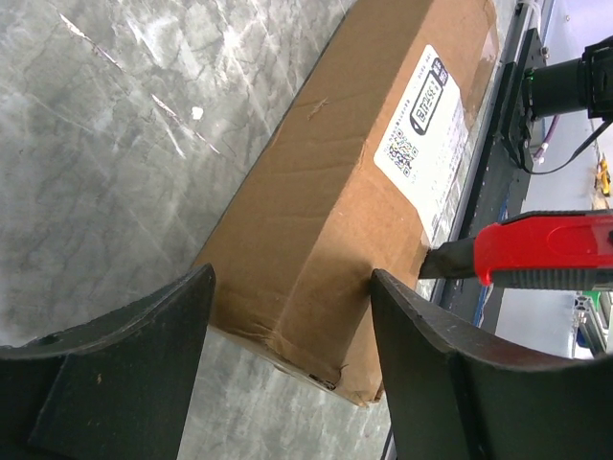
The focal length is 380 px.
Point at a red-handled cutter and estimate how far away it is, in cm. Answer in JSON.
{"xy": [560, 251], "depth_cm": 14.5}
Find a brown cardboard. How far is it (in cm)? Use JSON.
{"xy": [316, 218], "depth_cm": 14.0}
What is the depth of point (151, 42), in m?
0.163
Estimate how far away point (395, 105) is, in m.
0.162
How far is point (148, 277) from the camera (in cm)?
16.3
